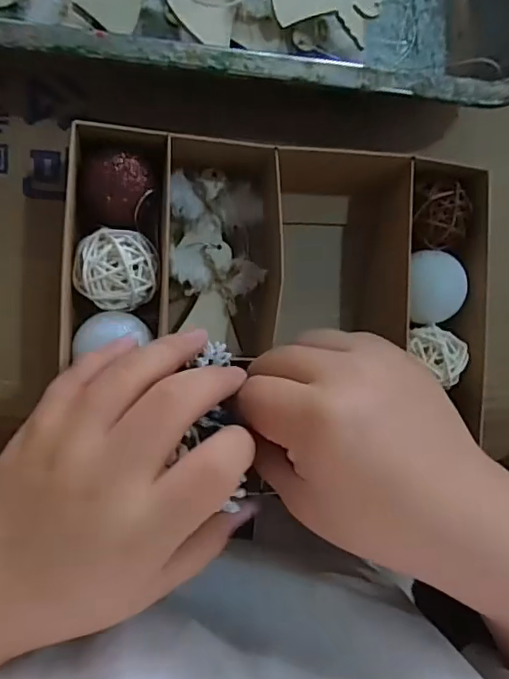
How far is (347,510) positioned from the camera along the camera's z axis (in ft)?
0.670

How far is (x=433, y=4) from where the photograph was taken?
322 mm

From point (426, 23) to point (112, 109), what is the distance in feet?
0.615

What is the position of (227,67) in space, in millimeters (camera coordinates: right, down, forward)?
(-12, -122, 248)

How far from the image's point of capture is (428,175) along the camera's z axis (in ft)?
0.942

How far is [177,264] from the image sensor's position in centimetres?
27.1

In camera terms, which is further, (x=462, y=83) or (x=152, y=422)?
(x=462, y=83)

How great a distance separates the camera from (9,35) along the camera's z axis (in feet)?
0.757

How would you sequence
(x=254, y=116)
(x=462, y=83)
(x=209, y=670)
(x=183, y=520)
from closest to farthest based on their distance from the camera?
1. (x=183, y=520)
2. (x=209, y=670)
3. (x=462, y=83)
4. (x=254, y=116)

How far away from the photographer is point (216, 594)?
25.1 centimetres

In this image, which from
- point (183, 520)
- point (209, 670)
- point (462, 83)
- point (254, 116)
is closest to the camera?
point (183, 520)

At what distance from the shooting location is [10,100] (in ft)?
0.904

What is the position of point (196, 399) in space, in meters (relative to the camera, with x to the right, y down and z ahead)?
(-0.022, 0.023, 0.202)

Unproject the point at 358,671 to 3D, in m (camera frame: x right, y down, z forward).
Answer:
(0.044, 0.139, 0.226)

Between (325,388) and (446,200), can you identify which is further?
(446,200)

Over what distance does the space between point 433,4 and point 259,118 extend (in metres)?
0.124

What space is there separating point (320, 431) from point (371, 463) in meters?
0.022

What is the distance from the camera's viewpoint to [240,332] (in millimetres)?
288

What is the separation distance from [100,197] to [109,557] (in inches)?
6.20

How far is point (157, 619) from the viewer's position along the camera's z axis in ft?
0.760

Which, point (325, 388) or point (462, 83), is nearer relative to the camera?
point (325, 388)

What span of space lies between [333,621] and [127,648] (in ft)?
0.305

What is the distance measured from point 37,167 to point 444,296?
22.0 cm
